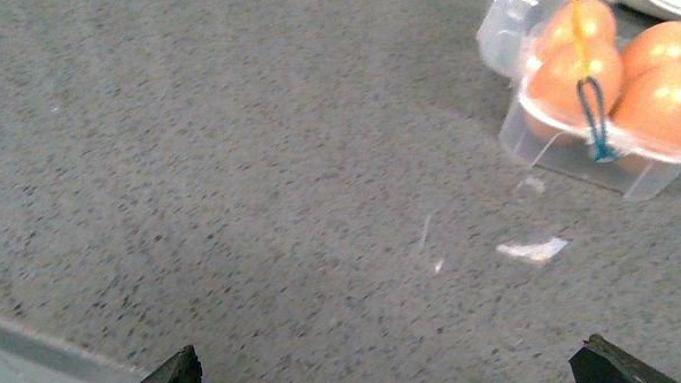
Input: I'm trying to aim at the top egg at (673, 40) — tell me the sideways and up/down shift. [m] Digits only. Count right and down as positive.
Output: (0.168, -0.049)
Input: How much more must the gripper move forward for its fingers to be level with the top egg at (673, 40)? [m] Digits only.
Output: 0.191
